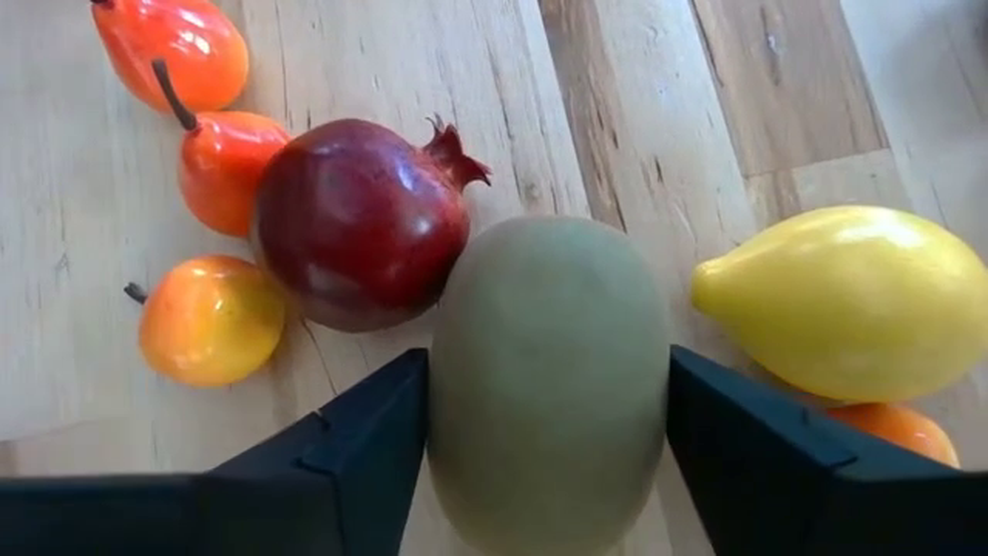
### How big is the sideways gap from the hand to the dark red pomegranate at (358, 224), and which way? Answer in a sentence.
The lateral offset of the dark red pomegranate at (358, 224) from the gripper fingertips is 40 mm left.

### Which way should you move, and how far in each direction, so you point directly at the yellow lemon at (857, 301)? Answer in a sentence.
The end effector points straight at the yellow lemon at (857, 301) after shifting 63 mm right and 15 mm up.

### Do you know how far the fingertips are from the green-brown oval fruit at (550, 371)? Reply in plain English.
Distance from the fingertips to the green-brown oval fruit at (550, 371): 24 mm.

